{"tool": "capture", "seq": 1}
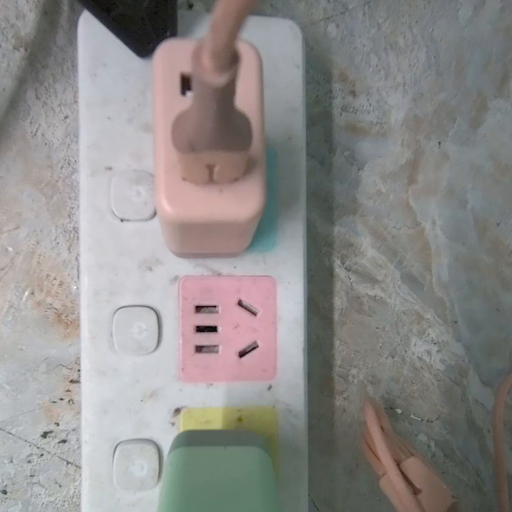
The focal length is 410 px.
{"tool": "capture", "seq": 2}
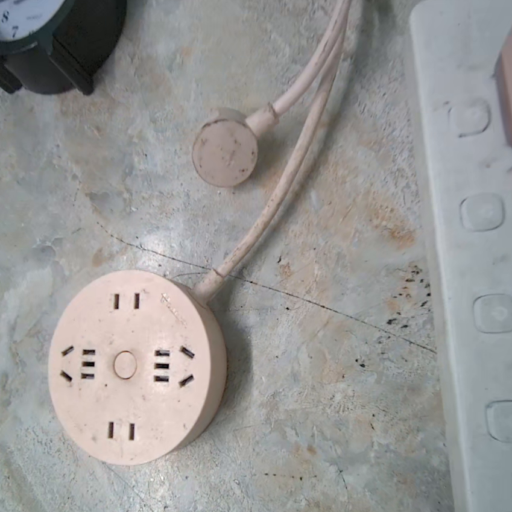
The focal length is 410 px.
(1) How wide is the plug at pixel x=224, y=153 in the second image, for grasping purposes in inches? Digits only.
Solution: 1.4
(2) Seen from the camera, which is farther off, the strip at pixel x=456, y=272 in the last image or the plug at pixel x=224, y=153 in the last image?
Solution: plug
